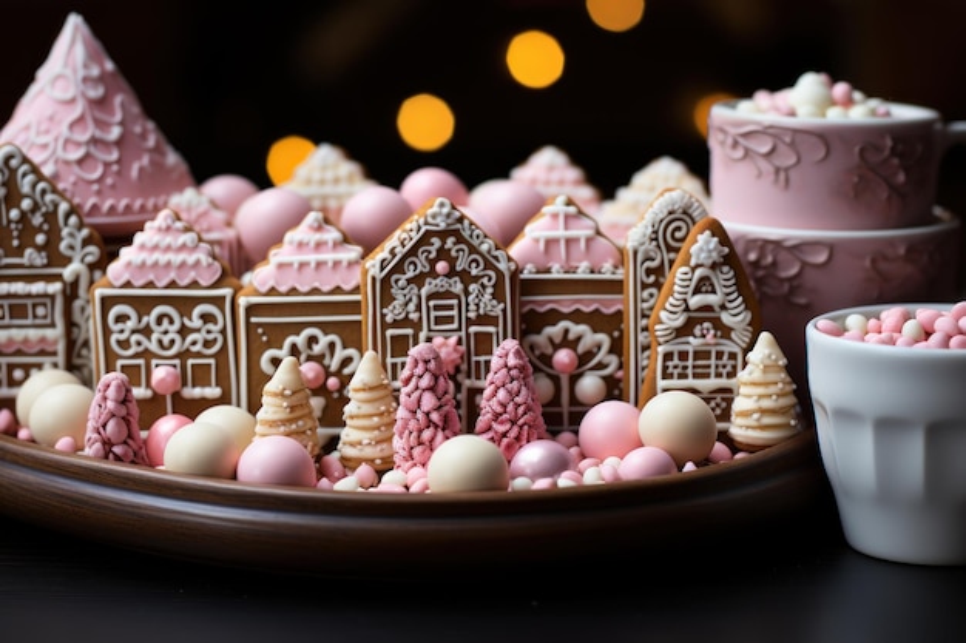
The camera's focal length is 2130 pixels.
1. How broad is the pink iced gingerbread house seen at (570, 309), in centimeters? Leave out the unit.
3.6
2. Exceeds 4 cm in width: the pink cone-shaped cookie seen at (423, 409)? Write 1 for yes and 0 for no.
0
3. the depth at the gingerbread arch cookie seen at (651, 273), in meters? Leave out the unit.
0.749
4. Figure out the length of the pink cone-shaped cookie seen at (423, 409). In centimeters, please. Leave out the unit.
4.1
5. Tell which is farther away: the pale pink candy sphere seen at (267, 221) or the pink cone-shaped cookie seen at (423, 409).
pale pink candy sphere
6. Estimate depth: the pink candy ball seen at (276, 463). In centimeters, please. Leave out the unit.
67.5
